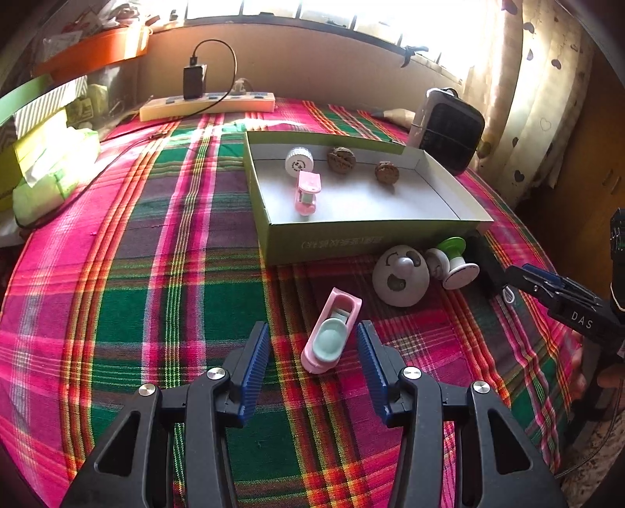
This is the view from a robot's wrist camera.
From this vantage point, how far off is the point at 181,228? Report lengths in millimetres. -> The depth is 161 millimetres.
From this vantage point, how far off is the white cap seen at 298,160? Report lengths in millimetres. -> The depth is 209 millimetres.
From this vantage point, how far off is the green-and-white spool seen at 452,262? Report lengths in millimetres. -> The depth is 167 millimetres.
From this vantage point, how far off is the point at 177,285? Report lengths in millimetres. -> The depth is 132 millimetres.
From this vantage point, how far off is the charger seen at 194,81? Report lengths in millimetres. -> The depth is 291 millimetres.
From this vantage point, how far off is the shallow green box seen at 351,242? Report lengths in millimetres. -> The depth is 158 millimetres.
